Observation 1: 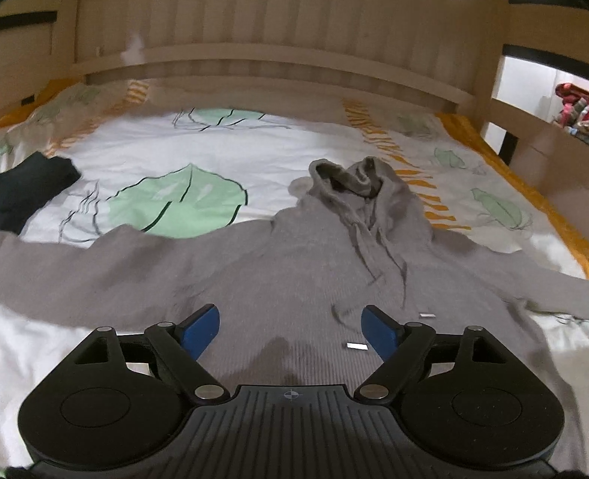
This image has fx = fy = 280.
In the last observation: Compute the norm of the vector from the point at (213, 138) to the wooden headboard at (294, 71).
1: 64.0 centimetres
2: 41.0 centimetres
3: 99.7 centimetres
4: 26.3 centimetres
1: 64.0 centimetres
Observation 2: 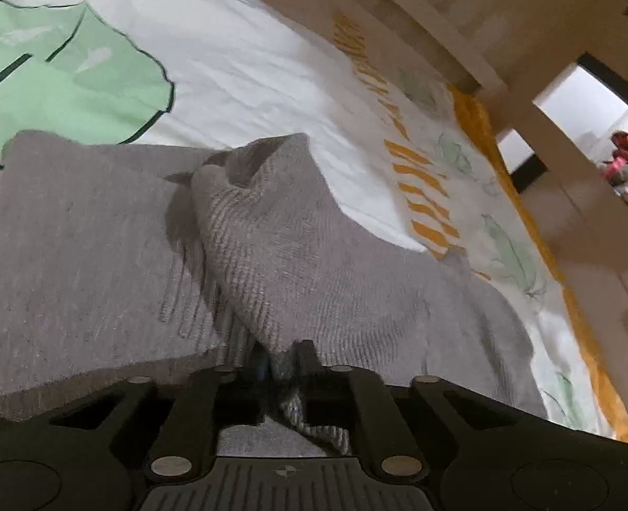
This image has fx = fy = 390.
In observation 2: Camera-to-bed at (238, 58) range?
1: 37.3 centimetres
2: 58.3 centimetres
1: 37.3 centimetres
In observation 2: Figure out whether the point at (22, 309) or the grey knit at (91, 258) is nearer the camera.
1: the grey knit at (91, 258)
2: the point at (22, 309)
2: the point at (22, 309)
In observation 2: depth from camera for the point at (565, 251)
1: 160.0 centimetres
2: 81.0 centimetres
2: 81.0 centimetres
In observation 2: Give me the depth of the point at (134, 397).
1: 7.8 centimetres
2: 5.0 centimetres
1: 7.8 centimetres
